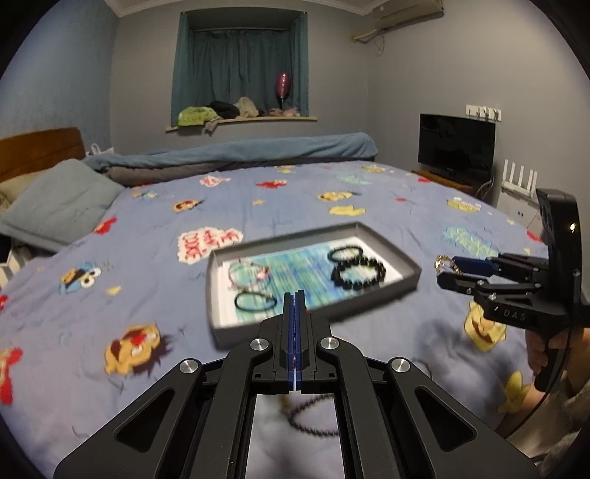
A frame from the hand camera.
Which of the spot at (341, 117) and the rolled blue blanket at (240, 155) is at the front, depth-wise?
The rolled blue blanket at (240, 155)

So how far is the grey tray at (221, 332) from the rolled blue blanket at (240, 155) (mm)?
1117 millimetres

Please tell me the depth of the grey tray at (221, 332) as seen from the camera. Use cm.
22.5 centimetres

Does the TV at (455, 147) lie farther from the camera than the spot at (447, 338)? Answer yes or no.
Yes

